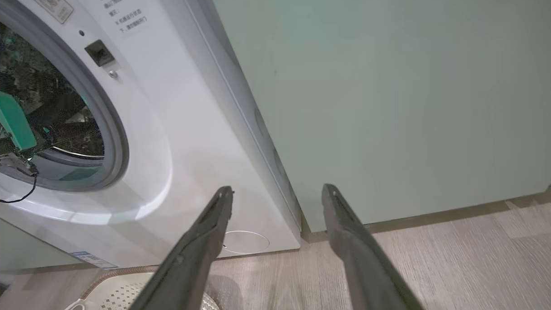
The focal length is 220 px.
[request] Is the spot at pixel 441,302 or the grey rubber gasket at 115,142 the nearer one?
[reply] grey rubber gasket at 115,142
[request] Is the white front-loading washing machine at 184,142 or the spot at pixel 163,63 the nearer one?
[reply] spot at pixel 163,63
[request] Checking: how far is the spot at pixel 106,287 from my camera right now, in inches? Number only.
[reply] 17.8
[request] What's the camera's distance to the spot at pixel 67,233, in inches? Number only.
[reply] 18.5
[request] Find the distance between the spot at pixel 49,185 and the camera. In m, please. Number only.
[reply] 0.378
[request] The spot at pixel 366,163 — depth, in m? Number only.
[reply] 0.307
